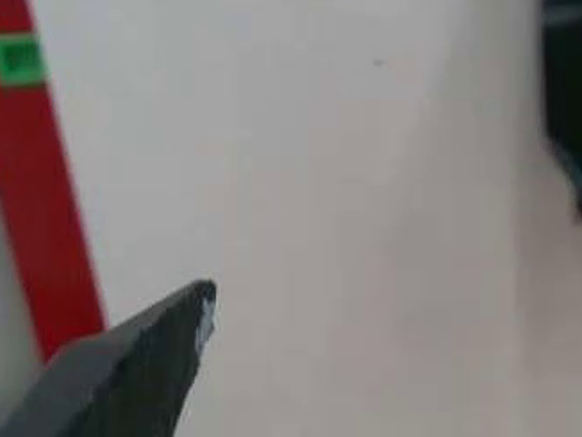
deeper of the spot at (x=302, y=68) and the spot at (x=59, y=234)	spot at (x=59, y=234)
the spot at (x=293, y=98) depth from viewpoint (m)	0.512
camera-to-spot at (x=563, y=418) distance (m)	0.546
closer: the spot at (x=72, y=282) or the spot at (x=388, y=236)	spot at (x=388, y=236)
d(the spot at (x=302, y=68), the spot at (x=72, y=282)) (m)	0.385
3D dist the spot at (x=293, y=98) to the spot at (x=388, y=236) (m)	0.123
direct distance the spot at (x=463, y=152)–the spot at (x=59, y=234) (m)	0.476
